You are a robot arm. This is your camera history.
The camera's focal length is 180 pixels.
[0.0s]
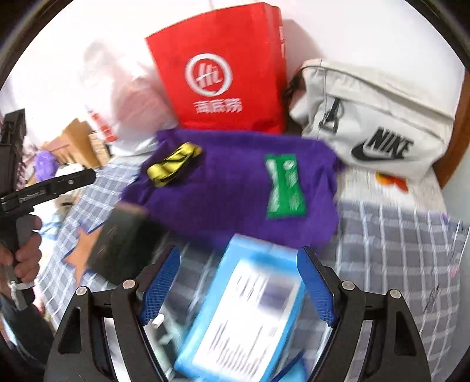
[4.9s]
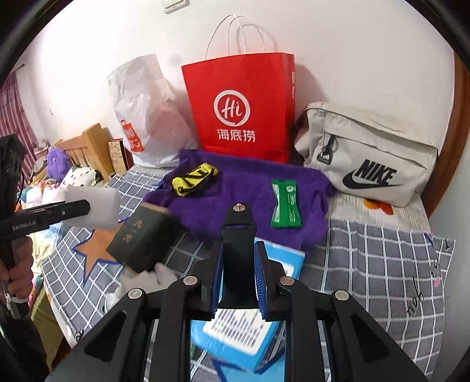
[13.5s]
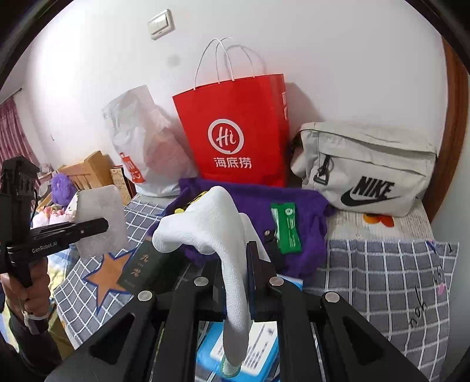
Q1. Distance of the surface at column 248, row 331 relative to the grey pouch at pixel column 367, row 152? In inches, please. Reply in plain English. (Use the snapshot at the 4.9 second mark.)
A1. They're about 13.9 inches apart.

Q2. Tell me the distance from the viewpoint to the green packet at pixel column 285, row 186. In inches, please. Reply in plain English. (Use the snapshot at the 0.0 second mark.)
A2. Estimated at 10.8 inches.

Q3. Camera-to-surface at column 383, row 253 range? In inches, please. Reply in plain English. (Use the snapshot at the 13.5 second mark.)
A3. 9.9 inches from the camera.

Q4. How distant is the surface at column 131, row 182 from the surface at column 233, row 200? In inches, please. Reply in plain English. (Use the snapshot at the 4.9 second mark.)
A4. They're about 12.7 inches apart.

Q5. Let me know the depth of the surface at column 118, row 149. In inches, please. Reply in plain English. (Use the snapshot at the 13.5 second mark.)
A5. About 15.8 inches from the camera.

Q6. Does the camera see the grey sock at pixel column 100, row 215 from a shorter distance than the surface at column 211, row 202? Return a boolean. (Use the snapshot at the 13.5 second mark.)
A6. False

